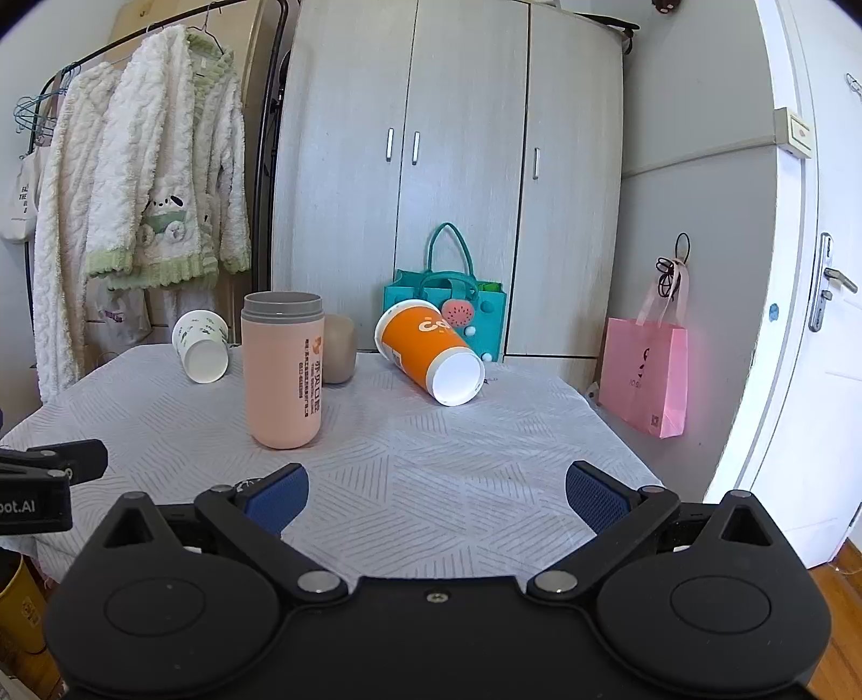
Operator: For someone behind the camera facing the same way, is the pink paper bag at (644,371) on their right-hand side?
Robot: yes
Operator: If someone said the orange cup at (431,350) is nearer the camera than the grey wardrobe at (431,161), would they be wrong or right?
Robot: right
